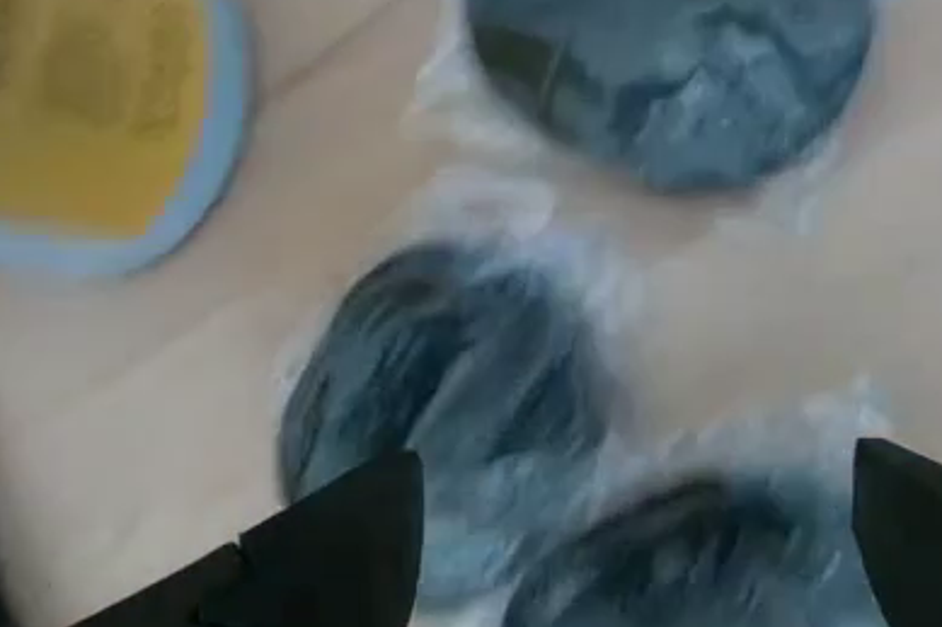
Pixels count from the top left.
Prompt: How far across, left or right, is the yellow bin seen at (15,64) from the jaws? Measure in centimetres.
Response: Something like 11.2 cm to the left.

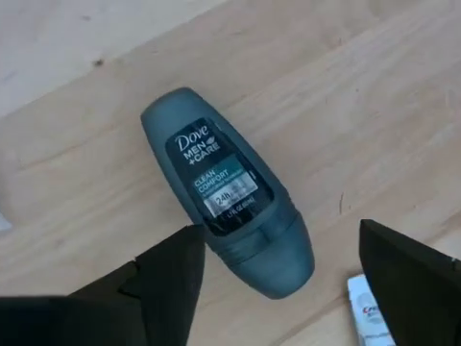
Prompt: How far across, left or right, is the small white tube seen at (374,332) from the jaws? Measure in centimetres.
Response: Something like 6.7 cm to the right.

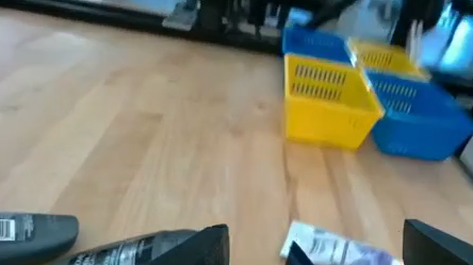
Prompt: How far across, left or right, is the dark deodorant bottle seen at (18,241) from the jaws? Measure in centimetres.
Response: Something like 17.0 cm to the left.

